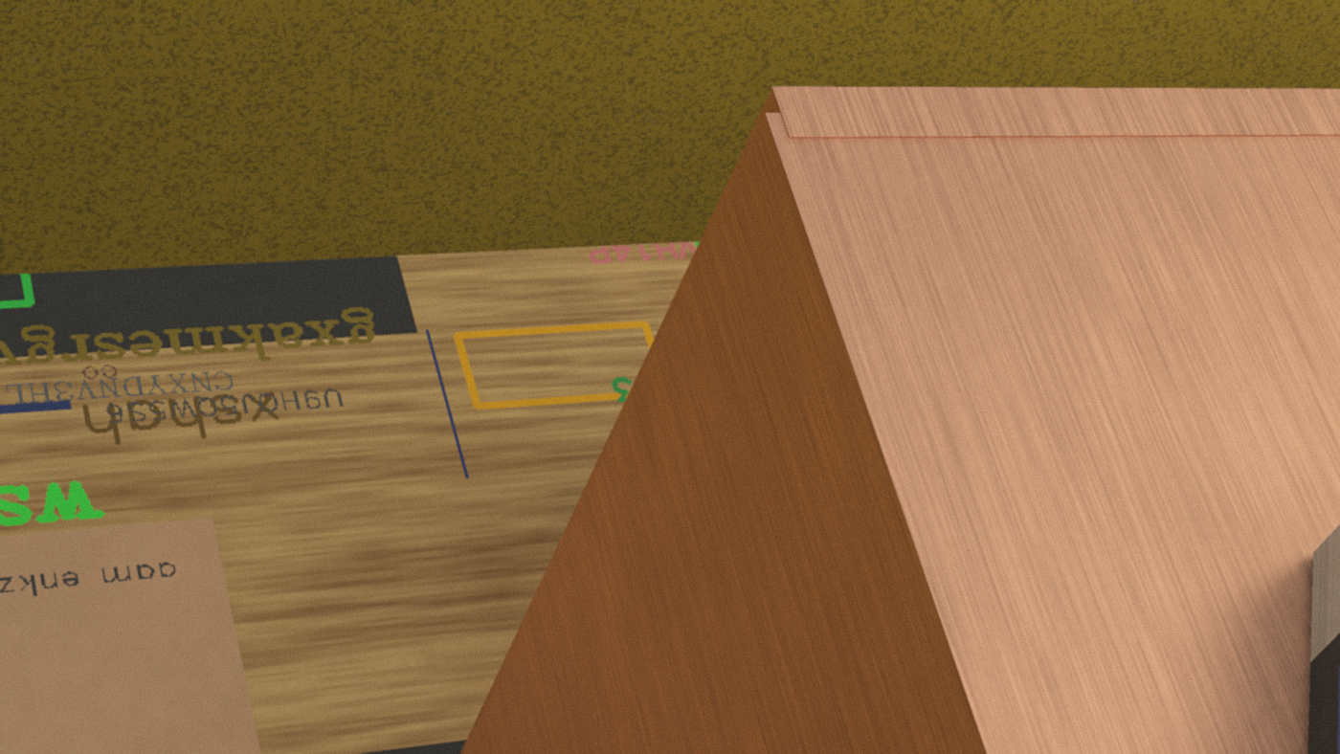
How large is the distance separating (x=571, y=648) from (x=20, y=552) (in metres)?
0.209

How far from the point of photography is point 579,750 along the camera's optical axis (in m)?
0.646

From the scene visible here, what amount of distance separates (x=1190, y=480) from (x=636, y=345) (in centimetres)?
40.5

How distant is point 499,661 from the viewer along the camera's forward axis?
785 mm

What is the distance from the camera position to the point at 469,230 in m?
1.345

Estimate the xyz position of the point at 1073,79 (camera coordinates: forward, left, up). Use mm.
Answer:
(1384, -229, 169)

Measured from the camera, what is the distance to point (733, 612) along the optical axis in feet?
1.787

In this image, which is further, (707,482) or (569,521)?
(569,521)

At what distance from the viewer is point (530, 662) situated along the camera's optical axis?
682mm

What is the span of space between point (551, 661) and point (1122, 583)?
0.758 ft

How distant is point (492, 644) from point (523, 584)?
0.026m

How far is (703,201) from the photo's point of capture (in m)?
1.383

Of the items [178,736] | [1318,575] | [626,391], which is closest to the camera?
[1318,575]

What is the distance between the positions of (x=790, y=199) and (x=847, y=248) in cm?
1.7

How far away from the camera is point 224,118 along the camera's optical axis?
1210 mm

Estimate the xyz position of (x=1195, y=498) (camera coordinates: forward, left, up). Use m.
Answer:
(0.488, -0.105, -0.024)

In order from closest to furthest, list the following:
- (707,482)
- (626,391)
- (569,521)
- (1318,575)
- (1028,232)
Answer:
(1318,575)
(1028,232)
(707,482)
(569,521)
(626,391)

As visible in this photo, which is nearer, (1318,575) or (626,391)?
(1318,575)

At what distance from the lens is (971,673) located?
0.448m

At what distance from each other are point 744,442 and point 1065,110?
0.104 m

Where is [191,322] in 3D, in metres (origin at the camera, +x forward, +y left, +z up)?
(0.828, 0.162, 0.018)

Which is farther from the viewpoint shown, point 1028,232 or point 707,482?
point 707,482

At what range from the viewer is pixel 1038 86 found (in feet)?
4.528
